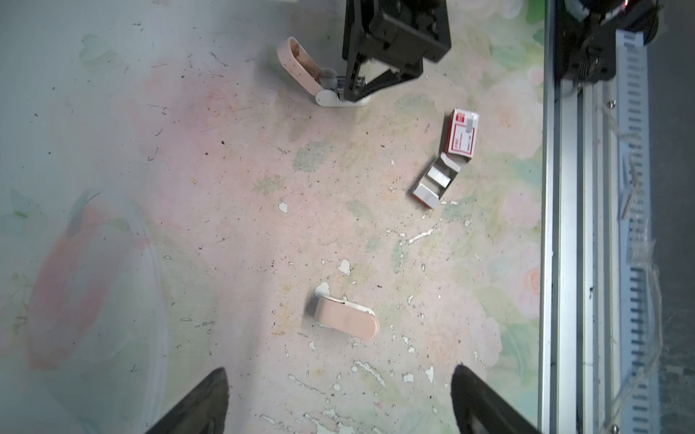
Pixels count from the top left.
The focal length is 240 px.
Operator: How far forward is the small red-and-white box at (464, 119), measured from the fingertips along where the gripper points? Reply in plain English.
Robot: Counting only the direction the gripper points, the small red-and-white box at (464, 119) is ahead of the jaw tips by 0.253 m.
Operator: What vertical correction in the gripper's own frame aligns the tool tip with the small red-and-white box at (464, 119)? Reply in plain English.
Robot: The up/down offset of the small red-and-white box at (464, 119) from the tool axis, in the end effector's frame, is 0.073 m up.
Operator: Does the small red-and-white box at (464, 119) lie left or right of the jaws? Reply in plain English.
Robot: The lateral correction needed for the small red-and-white box at (464, 119) is to the right.
